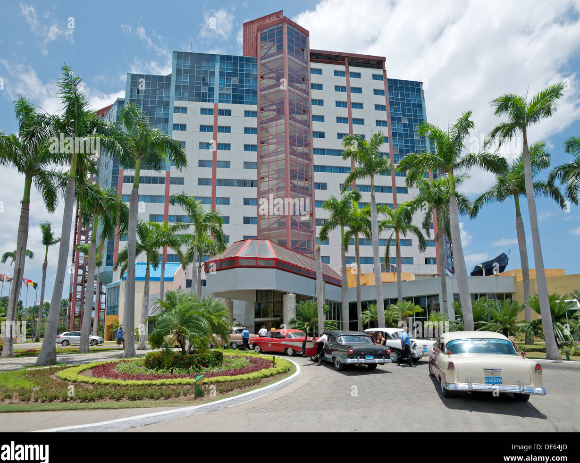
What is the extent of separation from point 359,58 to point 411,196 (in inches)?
1163

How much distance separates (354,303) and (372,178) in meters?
20.7

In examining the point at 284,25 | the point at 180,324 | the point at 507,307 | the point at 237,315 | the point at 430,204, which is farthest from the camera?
the point at 284,25

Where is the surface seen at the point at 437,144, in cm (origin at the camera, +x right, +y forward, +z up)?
(899, 2358, 531)

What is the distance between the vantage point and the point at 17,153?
66.0 feet

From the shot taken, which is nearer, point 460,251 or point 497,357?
point 497,357

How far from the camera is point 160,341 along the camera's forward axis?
1386cm

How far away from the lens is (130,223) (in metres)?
22.1

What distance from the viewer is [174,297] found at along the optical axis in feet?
49.4

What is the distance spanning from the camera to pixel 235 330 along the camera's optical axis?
2566 centimetres

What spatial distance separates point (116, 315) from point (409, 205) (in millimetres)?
40441

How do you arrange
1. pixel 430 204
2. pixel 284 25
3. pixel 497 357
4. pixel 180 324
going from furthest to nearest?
pixel 284 25 → pixel 430 204 → pixel 180 324 → pixel 497 357

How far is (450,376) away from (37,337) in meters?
55.0

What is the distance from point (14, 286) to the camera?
21.4 meters

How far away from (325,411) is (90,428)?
15.8 ft

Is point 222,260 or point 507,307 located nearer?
point 507,307

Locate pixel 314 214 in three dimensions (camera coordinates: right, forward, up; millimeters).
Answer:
(4141, 65183, 2808)

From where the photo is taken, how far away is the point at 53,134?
19487 mm

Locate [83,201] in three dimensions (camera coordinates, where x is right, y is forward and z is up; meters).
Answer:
(-12.95, 23.84, 1.86)

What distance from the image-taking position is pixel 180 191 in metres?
62.9

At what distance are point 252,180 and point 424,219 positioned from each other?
123 ft

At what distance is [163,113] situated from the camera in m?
67.2
